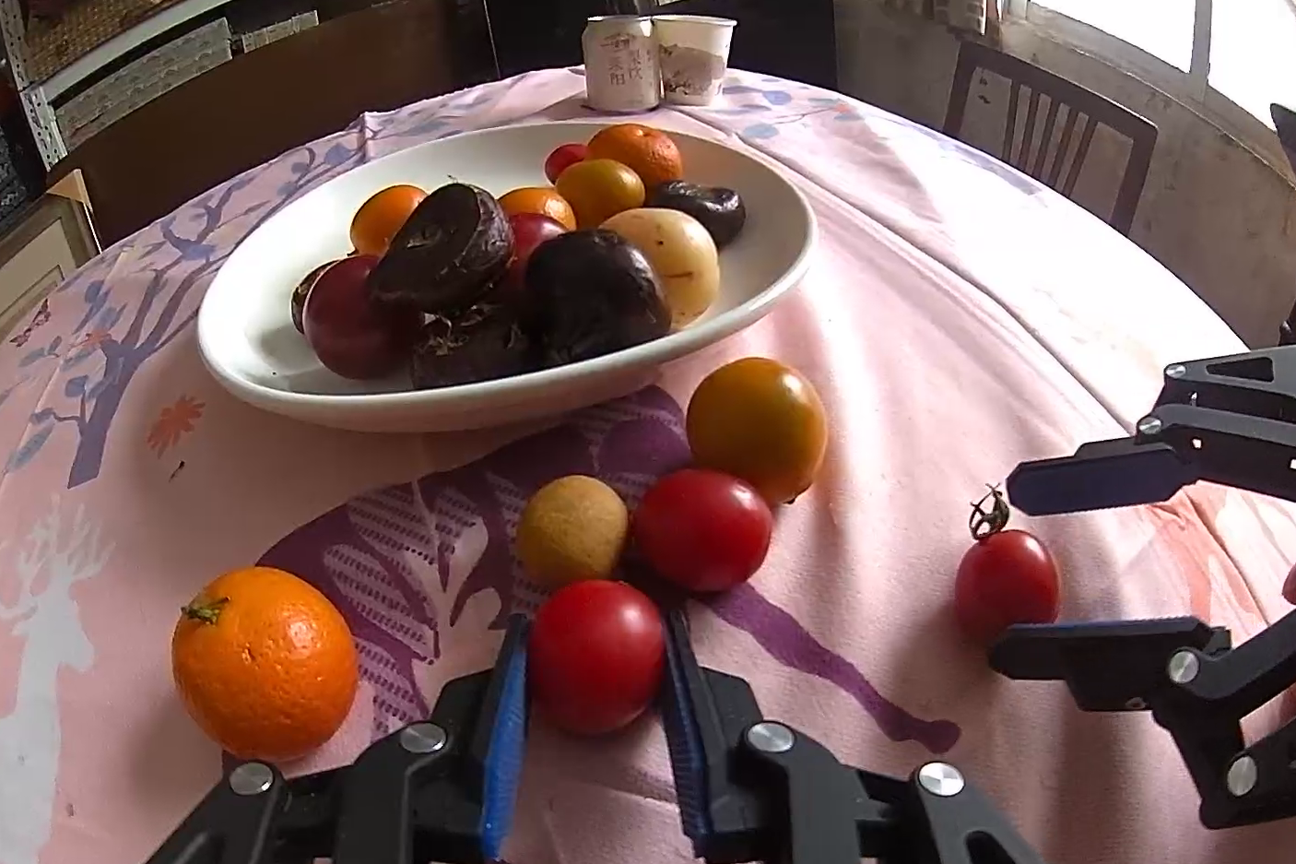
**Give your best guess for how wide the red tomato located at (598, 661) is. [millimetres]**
Approx. 25 millimetres.

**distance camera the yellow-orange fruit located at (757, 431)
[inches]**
Approx. 5.1 inches.

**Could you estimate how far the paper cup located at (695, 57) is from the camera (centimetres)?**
Approx. 37.3 centimetres.

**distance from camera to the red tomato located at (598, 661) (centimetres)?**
Approx. 10.1 centimetres.

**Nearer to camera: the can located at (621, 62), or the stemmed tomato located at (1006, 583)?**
The stemmed tomato.

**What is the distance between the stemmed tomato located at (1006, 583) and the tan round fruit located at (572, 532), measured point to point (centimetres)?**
Approx. 10.2 centimetres.

